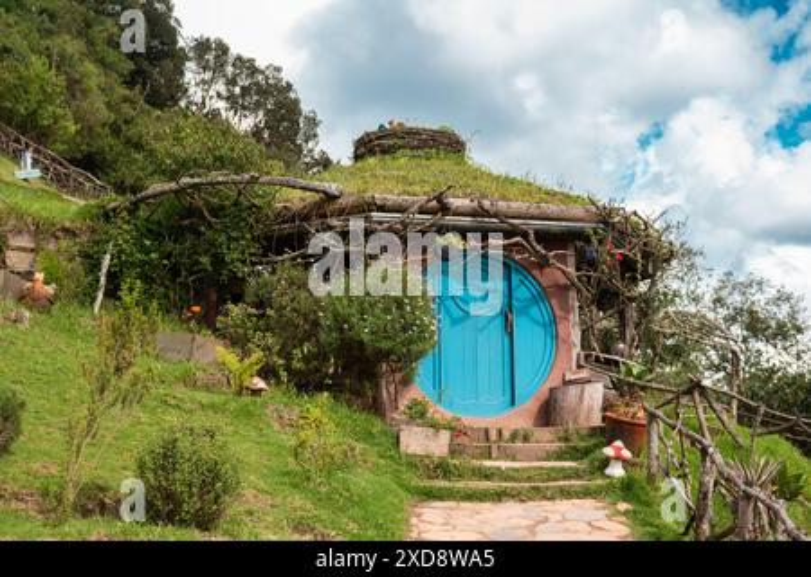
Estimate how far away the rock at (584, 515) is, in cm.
669.1
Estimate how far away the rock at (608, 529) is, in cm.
624.8
